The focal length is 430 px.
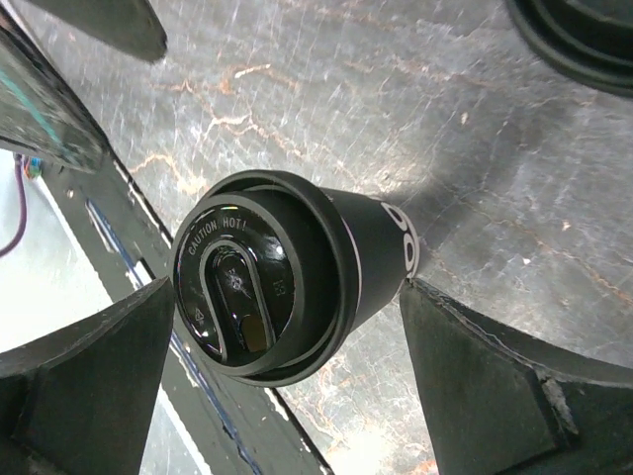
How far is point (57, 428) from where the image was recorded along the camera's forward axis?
0.073 meters

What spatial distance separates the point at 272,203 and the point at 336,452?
21.7 cm

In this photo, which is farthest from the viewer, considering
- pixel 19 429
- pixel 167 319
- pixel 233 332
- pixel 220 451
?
pixel 220 451

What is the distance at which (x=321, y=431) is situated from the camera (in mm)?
301

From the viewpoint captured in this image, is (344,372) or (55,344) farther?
(344,372)

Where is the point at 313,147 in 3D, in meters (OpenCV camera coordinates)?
(-0.003, -0.059, 0.283)

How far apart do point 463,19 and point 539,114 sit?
0.064 m

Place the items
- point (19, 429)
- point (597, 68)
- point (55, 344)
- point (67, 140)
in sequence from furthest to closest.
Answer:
point (597, 68), point (67, 140), point (55, 344), point (19, 429)

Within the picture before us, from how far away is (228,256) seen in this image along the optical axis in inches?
6.31

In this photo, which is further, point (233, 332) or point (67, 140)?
point (233, 332)

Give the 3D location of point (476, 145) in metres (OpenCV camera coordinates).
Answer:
(0.083, -0.048, 0.227)

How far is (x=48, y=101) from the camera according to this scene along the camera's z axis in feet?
0.347

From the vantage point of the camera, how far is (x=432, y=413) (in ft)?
0.392

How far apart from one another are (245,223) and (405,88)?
14.2cm

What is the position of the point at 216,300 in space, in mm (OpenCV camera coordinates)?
(-39, 24, 164)

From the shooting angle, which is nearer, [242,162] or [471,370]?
[471,370]

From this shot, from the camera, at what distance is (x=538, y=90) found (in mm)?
210

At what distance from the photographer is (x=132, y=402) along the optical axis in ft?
0.350

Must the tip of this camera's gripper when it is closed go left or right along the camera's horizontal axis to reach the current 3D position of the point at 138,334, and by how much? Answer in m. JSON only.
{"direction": "left", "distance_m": 0.037}

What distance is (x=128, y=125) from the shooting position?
1.295ft

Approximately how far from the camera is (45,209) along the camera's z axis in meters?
0.499

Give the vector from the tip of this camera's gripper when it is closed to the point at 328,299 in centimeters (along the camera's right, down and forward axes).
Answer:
(1.5, 0.5, 0.5)

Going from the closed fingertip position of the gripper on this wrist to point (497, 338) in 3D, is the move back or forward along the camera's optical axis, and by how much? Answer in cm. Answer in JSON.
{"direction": "back", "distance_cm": 5.6}

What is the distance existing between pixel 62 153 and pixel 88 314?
0.405 metres

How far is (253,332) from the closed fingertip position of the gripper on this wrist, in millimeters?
25

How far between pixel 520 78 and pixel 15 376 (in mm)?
231

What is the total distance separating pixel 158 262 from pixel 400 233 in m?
0.254
